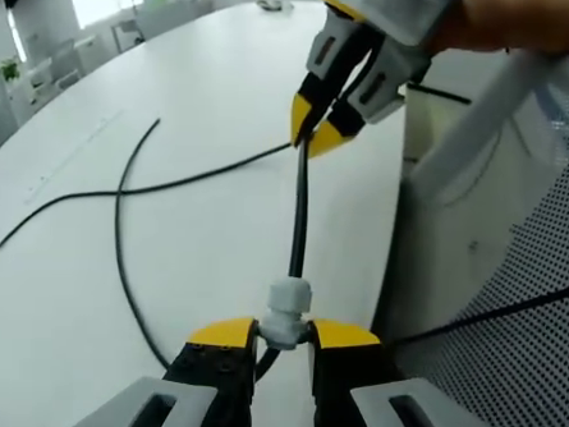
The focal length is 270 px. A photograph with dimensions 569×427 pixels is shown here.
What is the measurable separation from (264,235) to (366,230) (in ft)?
0.347

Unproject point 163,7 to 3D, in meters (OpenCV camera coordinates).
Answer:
(-0.686, -1.152, 1.076)

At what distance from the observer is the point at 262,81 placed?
20.28 inches

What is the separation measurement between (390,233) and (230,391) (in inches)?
9.49

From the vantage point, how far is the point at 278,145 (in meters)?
0.369

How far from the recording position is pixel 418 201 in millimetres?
295

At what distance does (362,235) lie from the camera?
26.8cm

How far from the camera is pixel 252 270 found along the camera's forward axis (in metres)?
0.251

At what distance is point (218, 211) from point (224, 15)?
1485mm

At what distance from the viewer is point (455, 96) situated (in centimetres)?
189.7

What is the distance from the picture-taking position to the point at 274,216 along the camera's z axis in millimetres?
291

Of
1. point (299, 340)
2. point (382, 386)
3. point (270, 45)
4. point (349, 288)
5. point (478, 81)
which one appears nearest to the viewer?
point (382, 386)

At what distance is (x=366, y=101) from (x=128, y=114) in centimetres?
52.2

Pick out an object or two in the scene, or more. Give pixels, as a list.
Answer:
- white cable gland [288,311]

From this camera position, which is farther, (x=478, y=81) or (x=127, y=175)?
(x=478, y=81)

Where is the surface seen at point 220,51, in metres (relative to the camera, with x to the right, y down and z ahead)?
(-0.193, -0.485, 0.694)

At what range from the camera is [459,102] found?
192.6 cm

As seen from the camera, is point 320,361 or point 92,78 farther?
point 92,78
